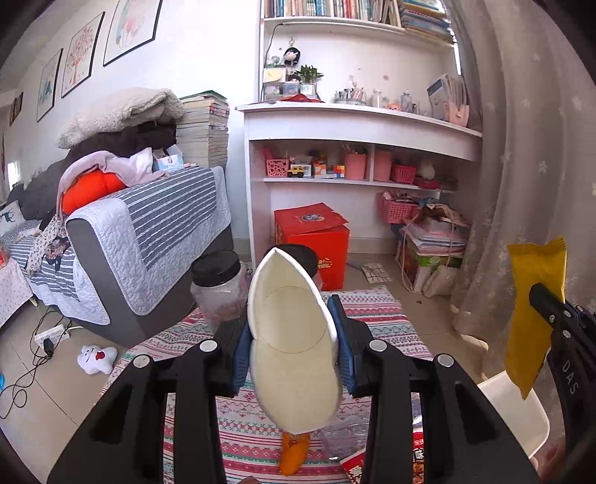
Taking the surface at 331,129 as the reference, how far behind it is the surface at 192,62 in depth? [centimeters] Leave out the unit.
17.2

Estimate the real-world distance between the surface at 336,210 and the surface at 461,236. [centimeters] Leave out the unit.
66.9

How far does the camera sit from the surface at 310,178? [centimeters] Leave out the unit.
98.6

